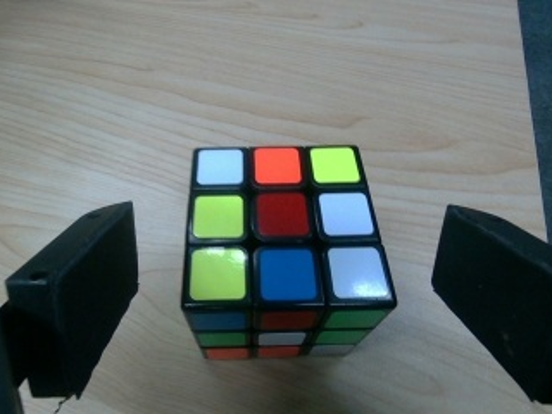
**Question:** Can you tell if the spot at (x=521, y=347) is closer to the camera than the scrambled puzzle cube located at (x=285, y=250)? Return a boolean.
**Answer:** True

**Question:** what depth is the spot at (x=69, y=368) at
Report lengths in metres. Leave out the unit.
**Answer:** 0.061

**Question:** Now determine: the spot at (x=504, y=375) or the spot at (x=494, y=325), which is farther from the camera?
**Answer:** spot at (x=504, y=375)

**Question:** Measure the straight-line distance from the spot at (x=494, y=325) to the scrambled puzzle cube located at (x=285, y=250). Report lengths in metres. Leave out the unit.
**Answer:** 0.051

